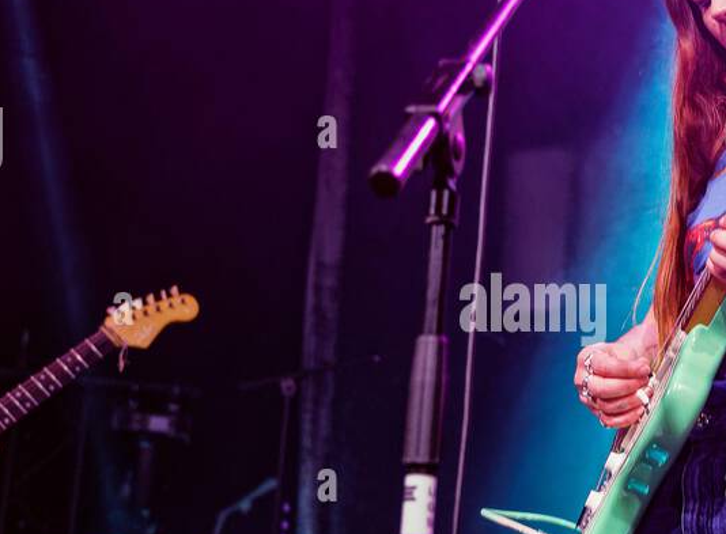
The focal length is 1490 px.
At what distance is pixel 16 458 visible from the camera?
8.39 meters

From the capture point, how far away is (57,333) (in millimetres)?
8973

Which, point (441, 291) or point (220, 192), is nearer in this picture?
point (441, 291)

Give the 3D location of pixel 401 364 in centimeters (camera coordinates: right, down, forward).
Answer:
(22, 55, 843)

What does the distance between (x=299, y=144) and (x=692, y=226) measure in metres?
6.85

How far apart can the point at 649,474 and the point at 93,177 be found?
24.2 feet

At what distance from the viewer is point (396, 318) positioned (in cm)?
853

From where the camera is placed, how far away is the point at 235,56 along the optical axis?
9.06 meters

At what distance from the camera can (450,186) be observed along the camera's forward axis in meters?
2.09

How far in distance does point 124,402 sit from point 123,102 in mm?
1928

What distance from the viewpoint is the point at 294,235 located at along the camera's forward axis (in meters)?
9.02

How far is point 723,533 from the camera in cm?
186

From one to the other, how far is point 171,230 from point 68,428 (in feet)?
4.34

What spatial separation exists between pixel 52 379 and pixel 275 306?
4.38 m

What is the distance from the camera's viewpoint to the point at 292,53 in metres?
8.99

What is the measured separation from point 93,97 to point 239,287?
4.53 feet

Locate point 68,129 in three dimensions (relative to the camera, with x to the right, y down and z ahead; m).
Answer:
(-1.69, -0.78, 8.95)

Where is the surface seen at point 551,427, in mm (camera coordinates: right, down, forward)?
(938, 800, 7364)

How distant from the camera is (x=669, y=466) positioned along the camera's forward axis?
1.96 m

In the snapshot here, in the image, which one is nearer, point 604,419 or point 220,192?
point 604,419

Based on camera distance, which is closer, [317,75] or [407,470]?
[407,470]
